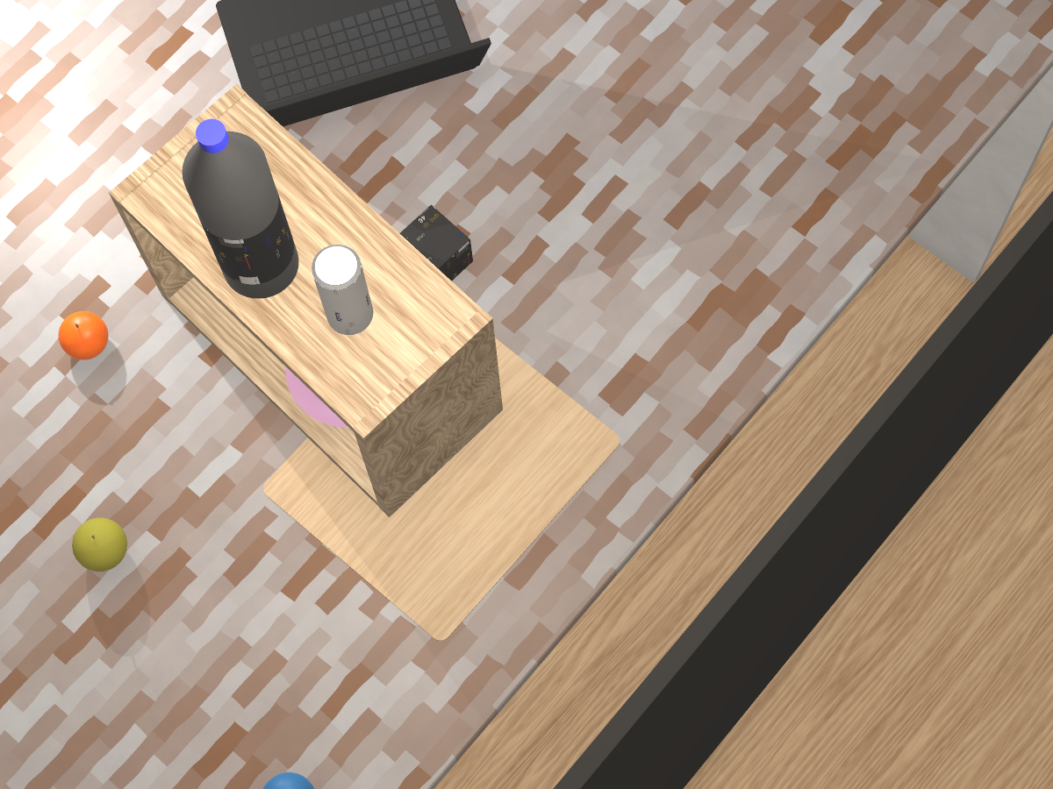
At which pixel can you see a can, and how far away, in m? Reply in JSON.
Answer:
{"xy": [342, 289], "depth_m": 1.990}

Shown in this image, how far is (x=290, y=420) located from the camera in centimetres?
239.8

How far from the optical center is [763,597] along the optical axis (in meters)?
2.08

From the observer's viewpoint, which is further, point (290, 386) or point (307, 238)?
point (290, 386)

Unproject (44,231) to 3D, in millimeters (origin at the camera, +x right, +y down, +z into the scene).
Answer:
(-644, -217, 2502)

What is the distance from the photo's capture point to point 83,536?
2288mm

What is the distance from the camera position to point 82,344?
238.8cm

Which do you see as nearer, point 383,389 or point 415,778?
point 383,389

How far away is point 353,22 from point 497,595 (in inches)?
32.96

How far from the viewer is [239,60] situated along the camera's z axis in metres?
2.57

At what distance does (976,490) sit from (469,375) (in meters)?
1.41

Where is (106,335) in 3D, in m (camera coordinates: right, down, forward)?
(-0.540, -0.076, 2.410)

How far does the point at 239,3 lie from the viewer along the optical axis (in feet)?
8.55

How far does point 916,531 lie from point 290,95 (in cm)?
139.4

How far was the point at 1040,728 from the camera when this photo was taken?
314.5cm

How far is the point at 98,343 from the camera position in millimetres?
2398

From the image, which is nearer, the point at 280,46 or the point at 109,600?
the point at 109,600

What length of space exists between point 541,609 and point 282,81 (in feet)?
2.69
